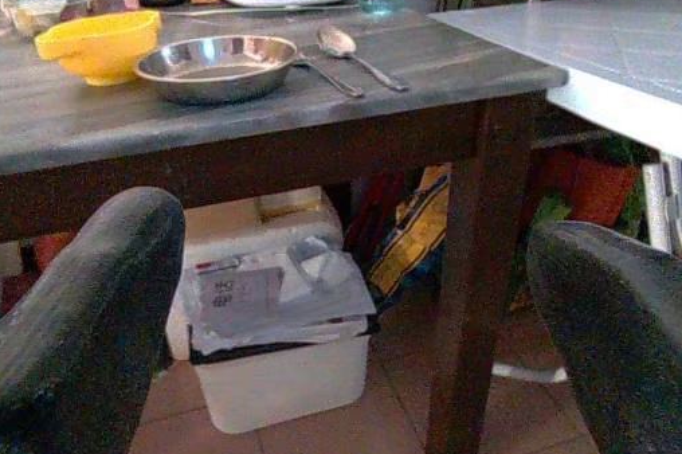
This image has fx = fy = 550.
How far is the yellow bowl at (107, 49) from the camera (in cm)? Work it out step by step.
Actual size ≈ 10.6 cm
Endpoints: (44, 59), (156, 43)
Size in pixels = √((156 − 44)² + (59 − 43)²) = 113 px
Depth = focal length × actual size / size in pixels = 550 × 10.6 / 113 = 51.6 cm
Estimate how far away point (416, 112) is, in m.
0.524
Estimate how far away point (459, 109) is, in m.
0.551
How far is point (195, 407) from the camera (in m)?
1.095
